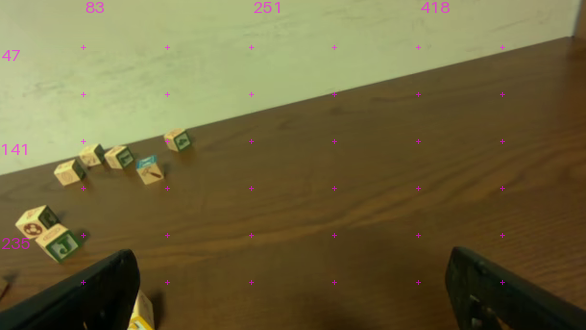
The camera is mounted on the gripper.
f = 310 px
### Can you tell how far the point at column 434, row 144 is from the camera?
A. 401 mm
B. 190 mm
A. 401 mm

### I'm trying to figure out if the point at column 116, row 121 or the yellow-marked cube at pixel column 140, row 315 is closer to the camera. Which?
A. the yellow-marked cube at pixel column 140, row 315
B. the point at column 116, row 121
A. the yellow-marked cube at pixel column 140, row 315

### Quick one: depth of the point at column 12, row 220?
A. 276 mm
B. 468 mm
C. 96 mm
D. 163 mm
B. 468 mm

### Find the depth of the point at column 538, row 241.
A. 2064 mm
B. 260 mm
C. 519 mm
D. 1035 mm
B. 260 mm

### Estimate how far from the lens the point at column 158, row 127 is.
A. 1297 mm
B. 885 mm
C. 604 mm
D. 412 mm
C. 604 mm

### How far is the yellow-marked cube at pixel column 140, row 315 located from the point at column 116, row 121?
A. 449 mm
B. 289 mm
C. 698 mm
A. 449 mm

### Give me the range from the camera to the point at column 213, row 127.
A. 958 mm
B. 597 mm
B. 597 mm

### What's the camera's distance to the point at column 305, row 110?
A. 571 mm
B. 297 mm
A. 571 mm

